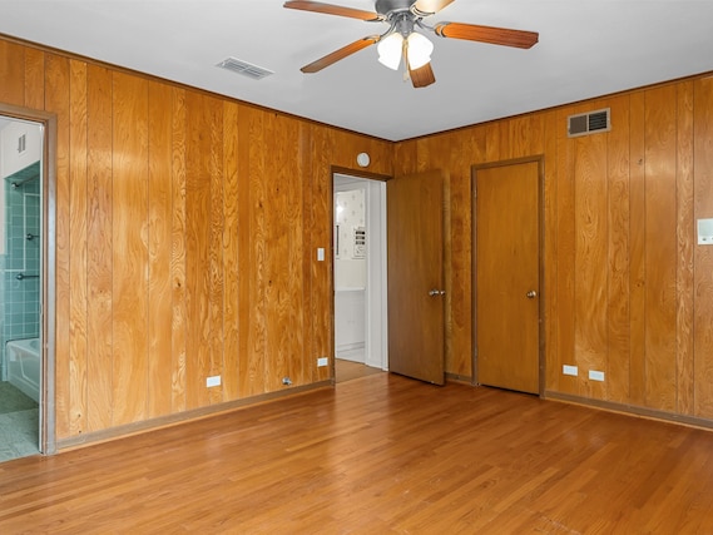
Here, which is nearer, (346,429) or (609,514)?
(609,514)

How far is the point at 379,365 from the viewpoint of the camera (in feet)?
18.5

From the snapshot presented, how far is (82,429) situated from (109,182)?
172 centimetres

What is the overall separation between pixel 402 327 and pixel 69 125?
11.9ft

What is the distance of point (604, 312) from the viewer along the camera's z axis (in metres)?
4.00

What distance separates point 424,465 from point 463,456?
0.98 feet

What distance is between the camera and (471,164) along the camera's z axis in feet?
15.9

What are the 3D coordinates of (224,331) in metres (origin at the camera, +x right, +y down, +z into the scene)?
(-1.12, 0.54, 3.97)

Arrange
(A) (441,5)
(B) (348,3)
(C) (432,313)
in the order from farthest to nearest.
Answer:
(C) (432,313), (B) (348,3), (A) (441,5)

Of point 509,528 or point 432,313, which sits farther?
point 432,313

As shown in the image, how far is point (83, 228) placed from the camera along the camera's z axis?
3.21 m

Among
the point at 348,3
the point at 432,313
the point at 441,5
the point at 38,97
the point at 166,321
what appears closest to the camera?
the point at 441,5

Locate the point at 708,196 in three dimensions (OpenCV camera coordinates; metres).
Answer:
(2.67, -0.54, 3.50)

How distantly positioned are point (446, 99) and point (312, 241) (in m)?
1.82

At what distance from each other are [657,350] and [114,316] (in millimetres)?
4187

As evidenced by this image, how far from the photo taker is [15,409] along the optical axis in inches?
158

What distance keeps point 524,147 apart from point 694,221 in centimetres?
156

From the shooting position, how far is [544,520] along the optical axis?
88.6 inches

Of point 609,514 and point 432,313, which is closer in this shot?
point 609,514

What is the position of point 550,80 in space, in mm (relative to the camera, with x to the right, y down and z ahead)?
(1519, -1460, 3624)

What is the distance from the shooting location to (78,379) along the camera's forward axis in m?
3.17

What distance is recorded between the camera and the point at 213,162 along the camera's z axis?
12.8 feet

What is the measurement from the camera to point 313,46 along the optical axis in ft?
9.91
